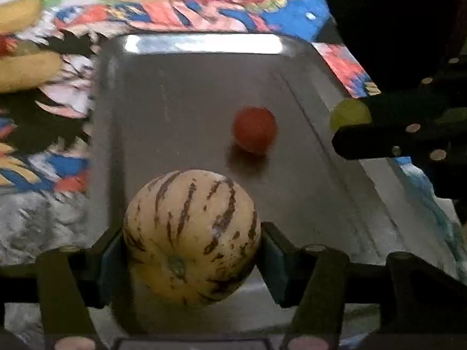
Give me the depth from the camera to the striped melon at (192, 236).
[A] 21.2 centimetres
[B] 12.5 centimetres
[B] 12.5 centimetres
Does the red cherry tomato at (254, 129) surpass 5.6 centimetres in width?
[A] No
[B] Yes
[A] No
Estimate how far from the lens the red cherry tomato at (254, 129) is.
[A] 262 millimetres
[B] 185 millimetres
[A] 262 millimetres
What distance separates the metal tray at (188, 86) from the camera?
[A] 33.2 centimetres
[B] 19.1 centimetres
[A] 33.2 centimetres
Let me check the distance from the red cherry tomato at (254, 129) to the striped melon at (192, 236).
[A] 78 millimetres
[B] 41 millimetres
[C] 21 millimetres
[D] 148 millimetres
[D] 148 millimetres
